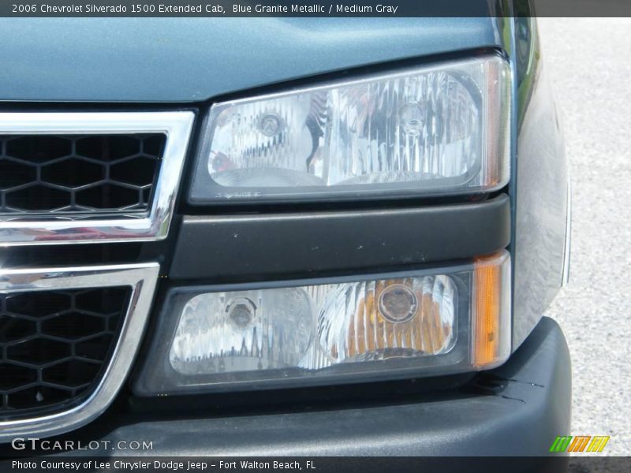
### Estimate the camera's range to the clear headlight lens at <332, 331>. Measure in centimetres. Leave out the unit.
160

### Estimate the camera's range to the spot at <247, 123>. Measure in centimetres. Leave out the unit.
154

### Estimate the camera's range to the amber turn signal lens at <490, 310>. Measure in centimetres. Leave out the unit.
159

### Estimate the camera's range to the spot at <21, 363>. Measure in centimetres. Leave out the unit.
158

